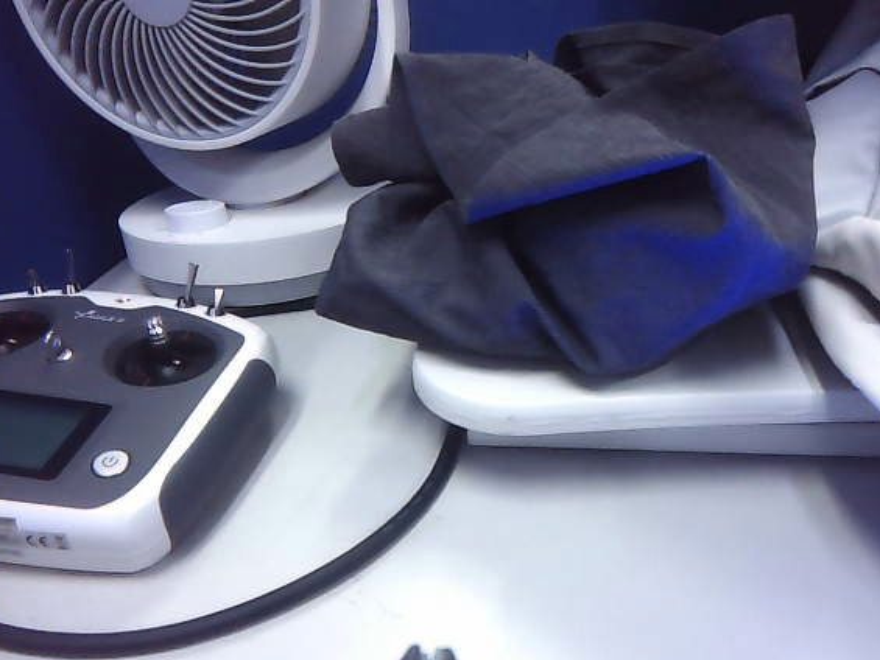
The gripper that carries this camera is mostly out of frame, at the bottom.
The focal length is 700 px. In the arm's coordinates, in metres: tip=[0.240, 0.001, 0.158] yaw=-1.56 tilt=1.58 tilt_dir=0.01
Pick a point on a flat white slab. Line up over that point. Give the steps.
Flat white slab: at (642, 391)
Spot straight below the gripper: below the picture
Error right in the picture: about 0.066 m
Error up in the picture: about 0.194 m
Picture right, in the arm's axes = (cos(yaw), sin(yaw)) = (cos(-1.56), sin(-1.56)) = (0.011, -1.000)
Picture up, in the arm's axes = (-sin(yaw), cos(yaw)) = (1.000, 0.011)
Move = error right * picture right + error up * picture up = 0.066 * (0.011, -1.000) + 0.194 * (1.000, 0.011) = (0.195, -0.064) m
New position = tip + move = (0.240, 0.001) + (0.195, -0.064) = (0.435, -0.063) m
Distance to move = sqrt(0.195^2 + (-0.064)^2) = 0.205 m
Already lined up (within 0.02 m)? 0.205 >= 0.02, so no
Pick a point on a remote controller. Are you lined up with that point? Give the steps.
Remote controller: at (105, 422)
Spot straight below the gripper: below the picture
Error right in the picture: about -0.163 m
Error up in the picture: about 0.191 m
Picture right, in the arm's axes = (cos(yaw), sin(yaw)) = (cos(-1.56), sin(-1.56)) = (0.011, -1.000)
Picture up, in the arm's axes = (-sin(yaw), cos(yaw)) = (1.000, 0.011)
Move = error right * picture right + error up * picture up = -0.163 * (0.011, -1.000) + 0.191 * (1.000, 0.011) = (0.189, 0.165) m
New position = tip + move = (0.240, 0.001) + (0.189, 0.165) = (0.429, 0.166) m
Distance to move = sqrt(0.189^2 + 0.165^2) = 0.251 m
Lined up (within 0.02 m)? 0.251 >= 0.02, so no
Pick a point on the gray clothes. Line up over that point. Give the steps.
Gray clothes: at (587, 218)
Spot straight below the gripper: below the picture
Error right in the picture: about 0.043 m
Error up in the picture: about 0.211 m
Picture right, in the arm's axes = (cos(yaw), sin(yaw)) = (cos(-1.56), sin(-1.56)) = (0.011, -1.000)
Picture up, in the arm's axes = (-sin(yaw), cos(yaw)) = (1.000, 0.011)
Move = error right * picture right + error up * picture up = 0.043 * (0.011, -1.000) + 0.211 * (1.000, 0.011) = (0.211, -0.041) m
New position = tip + move = (0.240, 0.001) + (0.211, -0.041) = (0.451, -0.040) m
Distance to move = sqrt(0.211^2 + (-0.041)^2) = 0.215 m
Already lined up (within 0.02 m)? 0.215 >= 0.02, so no
